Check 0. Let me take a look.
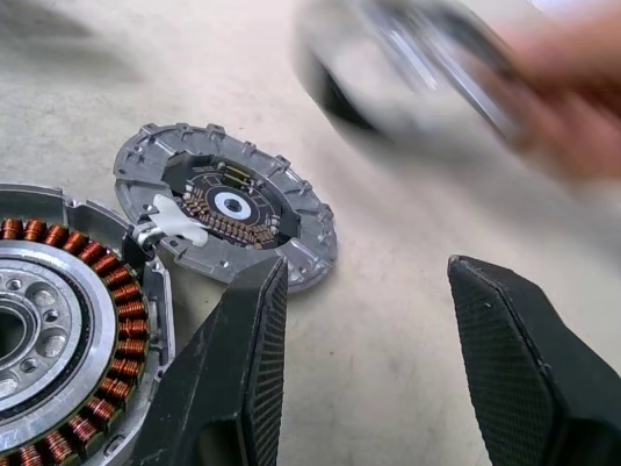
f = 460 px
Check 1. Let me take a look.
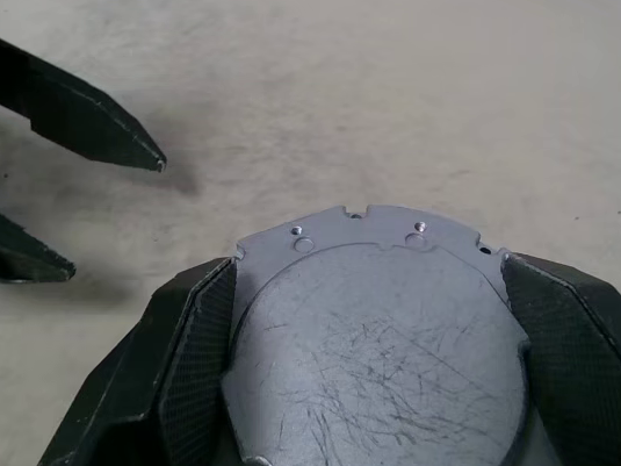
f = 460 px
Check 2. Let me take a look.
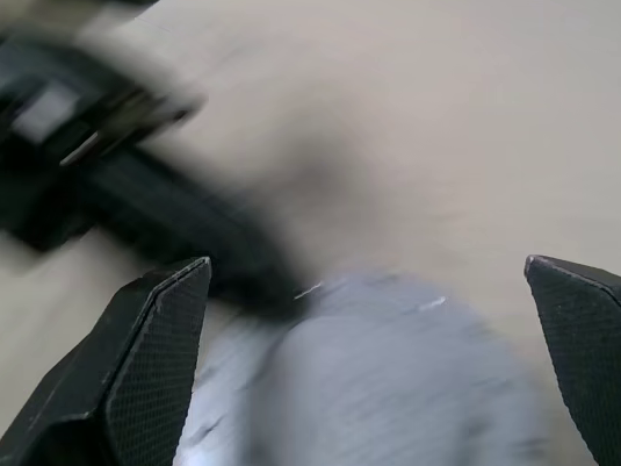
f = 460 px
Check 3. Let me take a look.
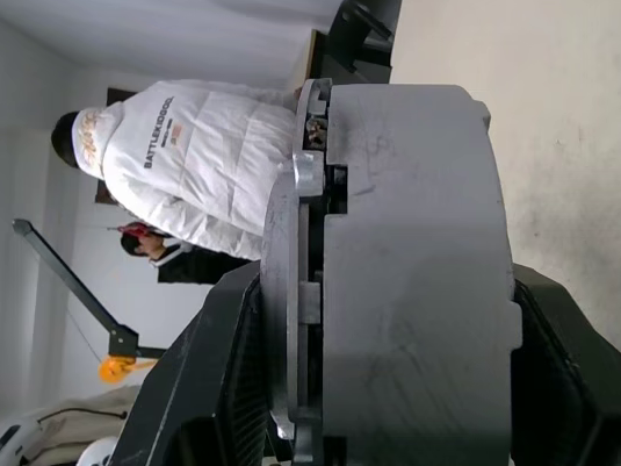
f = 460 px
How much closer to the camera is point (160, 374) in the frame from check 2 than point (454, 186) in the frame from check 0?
19.7 cm
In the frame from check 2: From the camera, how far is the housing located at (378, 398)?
11.9 cm
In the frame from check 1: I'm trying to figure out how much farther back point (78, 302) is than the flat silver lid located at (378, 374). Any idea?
4.5 cm
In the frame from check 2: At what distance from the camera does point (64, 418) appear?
5.5 cm
